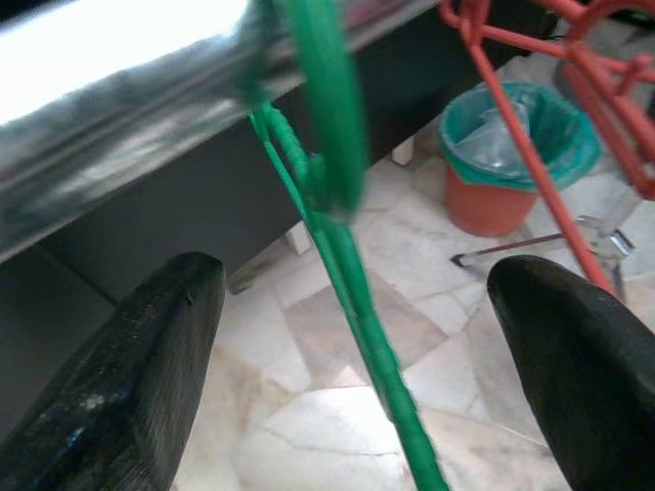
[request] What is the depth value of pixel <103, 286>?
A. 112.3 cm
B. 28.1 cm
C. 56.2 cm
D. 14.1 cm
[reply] C. 56.2 cm
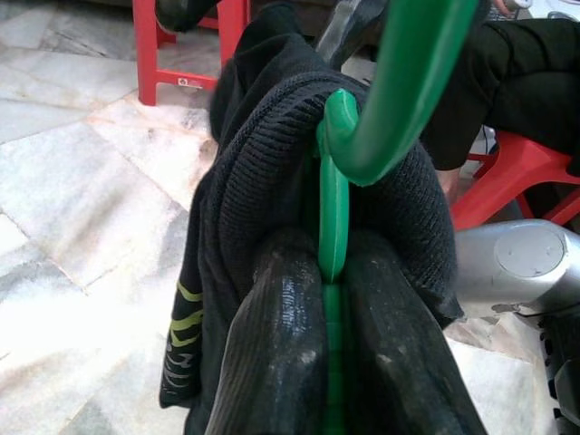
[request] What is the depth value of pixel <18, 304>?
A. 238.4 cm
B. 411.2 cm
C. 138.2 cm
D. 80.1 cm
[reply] D. 80.1 cm
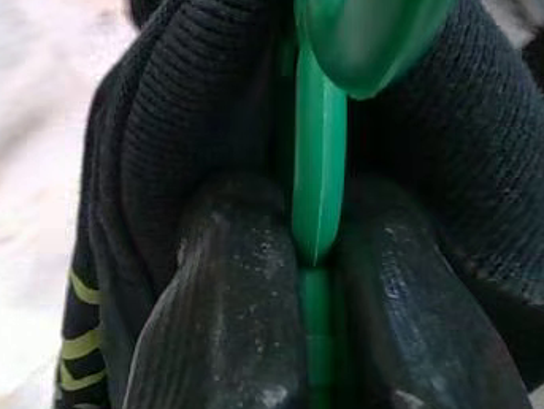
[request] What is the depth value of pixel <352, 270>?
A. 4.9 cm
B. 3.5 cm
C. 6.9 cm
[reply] C. 6.9 cm
